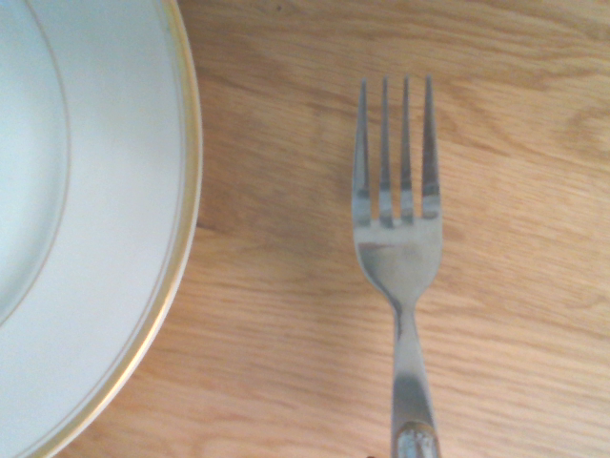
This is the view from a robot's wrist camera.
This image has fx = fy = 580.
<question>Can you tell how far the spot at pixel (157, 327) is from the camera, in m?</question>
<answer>Its depth is about 0.178 metres.</answer>
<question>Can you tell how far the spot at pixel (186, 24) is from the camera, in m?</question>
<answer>Its depth is about 0.194 metres.</answer>
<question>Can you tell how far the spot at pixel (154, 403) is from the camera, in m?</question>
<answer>Its depth is about 0.200 metres.</answer>
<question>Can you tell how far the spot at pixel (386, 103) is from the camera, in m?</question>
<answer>Its depth is about 0.189 metres.</answer>
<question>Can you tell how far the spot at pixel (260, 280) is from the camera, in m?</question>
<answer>Its depth is about 0.196 metres.</answer>
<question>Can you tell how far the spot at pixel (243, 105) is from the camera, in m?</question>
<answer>Its depth is about 0.193 metres.</answer>
